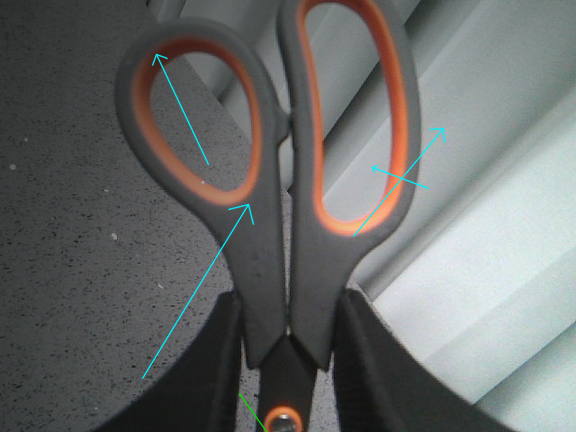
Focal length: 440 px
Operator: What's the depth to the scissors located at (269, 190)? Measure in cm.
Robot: 10.9 cm
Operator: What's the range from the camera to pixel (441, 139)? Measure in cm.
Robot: 37.9 cm
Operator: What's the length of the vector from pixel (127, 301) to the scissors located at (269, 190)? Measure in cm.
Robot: 23.2 cm
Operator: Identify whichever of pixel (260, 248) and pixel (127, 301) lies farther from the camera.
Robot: pixel (127, 301)
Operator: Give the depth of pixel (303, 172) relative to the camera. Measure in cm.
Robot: 11.0 cm
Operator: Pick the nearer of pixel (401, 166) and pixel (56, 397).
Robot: pixel (401, 166)
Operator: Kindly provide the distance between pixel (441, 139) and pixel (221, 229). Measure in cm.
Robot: 31.4 cm
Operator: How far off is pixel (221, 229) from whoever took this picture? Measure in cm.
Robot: 10.9 cm
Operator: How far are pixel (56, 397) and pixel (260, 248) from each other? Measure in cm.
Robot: 20.4 cm
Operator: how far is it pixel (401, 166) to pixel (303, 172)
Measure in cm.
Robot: 2.5 cm
